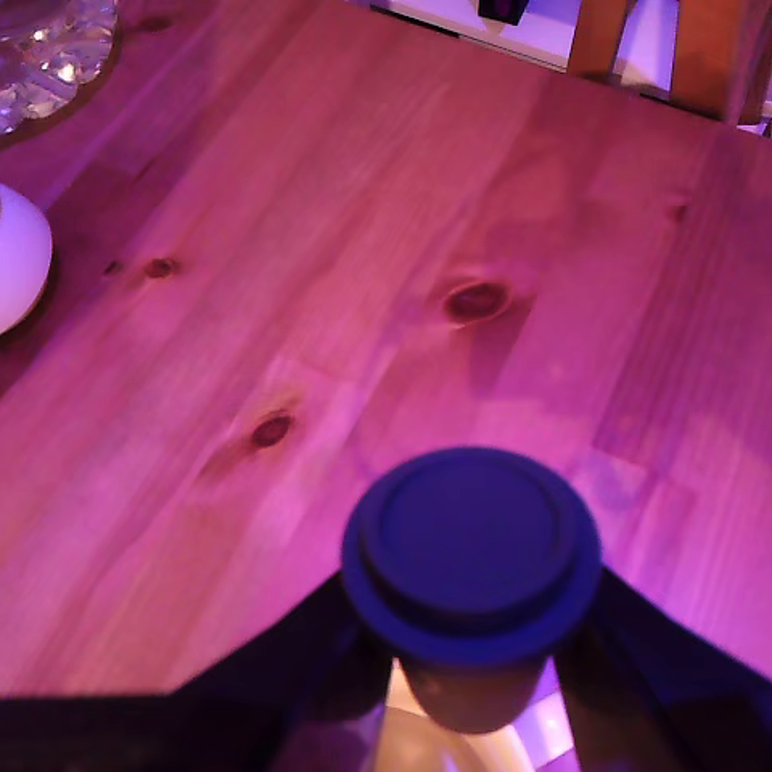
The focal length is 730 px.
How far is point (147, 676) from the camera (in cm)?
25.5
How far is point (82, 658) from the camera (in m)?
0.26
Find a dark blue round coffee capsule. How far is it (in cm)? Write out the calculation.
Position in the image: (472, 554)
Endpoints: (343, 556), (599, 556)
Span in pixels = 599 - 343 = 256 px
Physical span: about 3.1 cm
Depth = focal length * physical span / span in pixels = 730 * 3.1 / 256 = 8.8 cm
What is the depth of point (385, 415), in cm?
29.8
